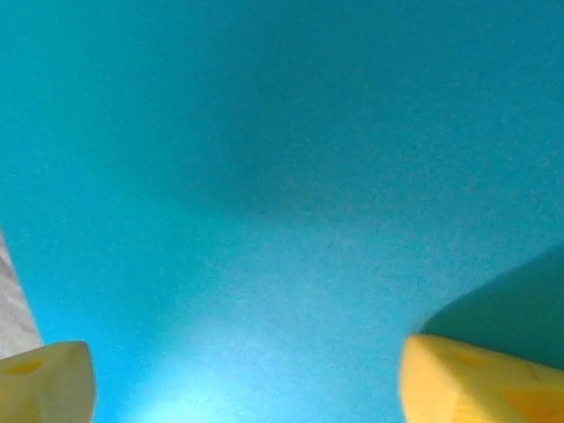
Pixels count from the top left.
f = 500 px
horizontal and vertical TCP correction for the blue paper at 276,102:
right by 0.5 cm / up by 4.6 cm
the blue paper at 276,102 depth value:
8.8 cm
